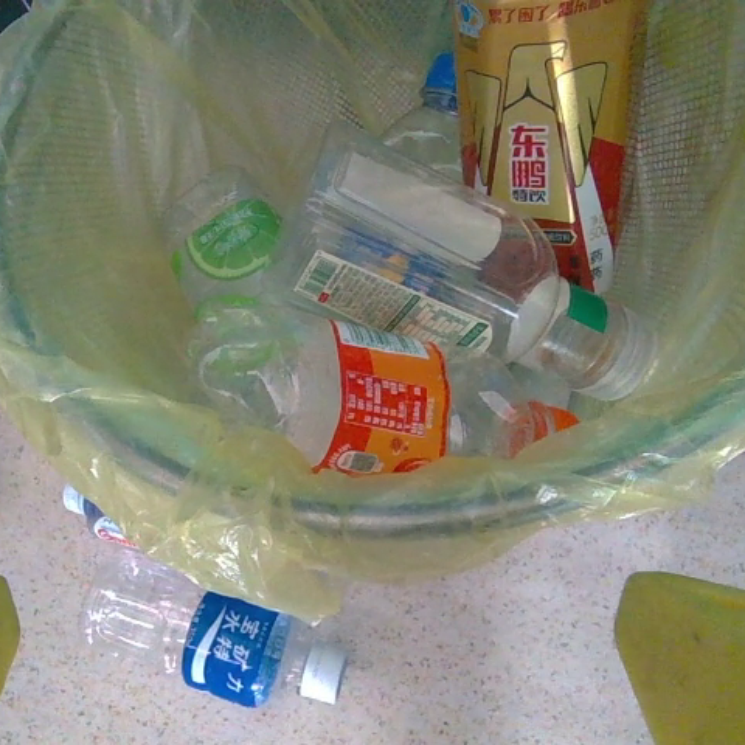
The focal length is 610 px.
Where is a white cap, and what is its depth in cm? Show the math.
Position in the image: (325, 663)
Opposite edges: (316, 699), (330, 645)
Size in the image = √((330 - 316)² + (699 - 645)²) = 56 px
Actual size ≈ 3.0 cm
Depth = focal length × actual size / size in the image = 610 × 3.0 / 56 = 32.7 cm
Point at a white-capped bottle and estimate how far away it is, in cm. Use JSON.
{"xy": [235, 651], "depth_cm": 33.8}
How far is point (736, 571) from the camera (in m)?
0.357
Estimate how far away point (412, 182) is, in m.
0.242
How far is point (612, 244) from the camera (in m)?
0.252
